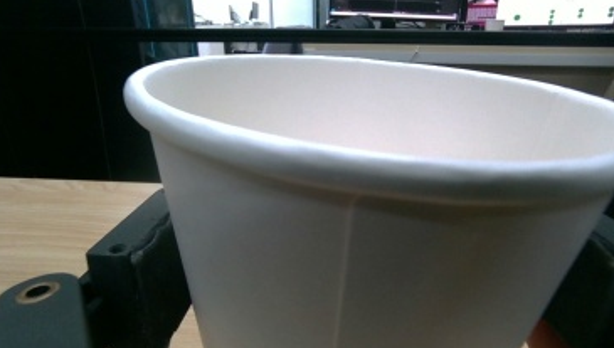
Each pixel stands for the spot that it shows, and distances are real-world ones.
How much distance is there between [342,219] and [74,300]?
0.158 feet

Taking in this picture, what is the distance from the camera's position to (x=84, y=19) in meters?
1.233

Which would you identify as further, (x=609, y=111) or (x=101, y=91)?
(x=101, y=91)

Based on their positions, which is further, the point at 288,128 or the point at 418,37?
the point at 418,37

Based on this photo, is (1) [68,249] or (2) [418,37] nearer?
(1) [68,249]

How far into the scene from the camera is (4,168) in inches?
51.42

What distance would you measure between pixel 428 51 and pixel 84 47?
121.2 centimetres

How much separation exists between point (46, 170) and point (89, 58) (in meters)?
0.453

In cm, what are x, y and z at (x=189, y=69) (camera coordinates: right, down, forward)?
(-2.7, -2.4, 8.7)

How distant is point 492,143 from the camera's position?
9.6 cm

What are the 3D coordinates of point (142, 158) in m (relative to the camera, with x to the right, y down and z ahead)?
(-0.643, -0.059, 1.460)

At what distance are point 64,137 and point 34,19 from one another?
0.390m

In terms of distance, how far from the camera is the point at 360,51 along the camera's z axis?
141.1cm

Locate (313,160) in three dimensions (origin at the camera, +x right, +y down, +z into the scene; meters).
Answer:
(0.001, -0.001, 0.041)

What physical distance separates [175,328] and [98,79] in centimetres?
146.8

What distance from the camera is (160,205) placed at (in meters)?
0.081

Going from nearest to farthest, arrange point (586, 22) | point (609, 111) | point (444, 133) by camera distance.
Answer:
point (609, 111) < point (444, 133) < point (586, 22)

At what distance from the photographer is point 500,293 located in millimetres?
50

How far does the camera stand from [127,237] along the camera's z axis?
70 mm

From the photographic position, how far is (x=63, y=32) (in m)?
1.167

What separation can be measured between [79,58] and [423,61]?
1.221 metres

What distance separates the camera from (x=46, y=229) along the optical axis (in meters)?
0.352

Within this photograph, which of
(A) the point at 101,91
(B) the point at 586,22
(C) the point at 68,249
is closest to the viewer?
(C) the point at 68,249
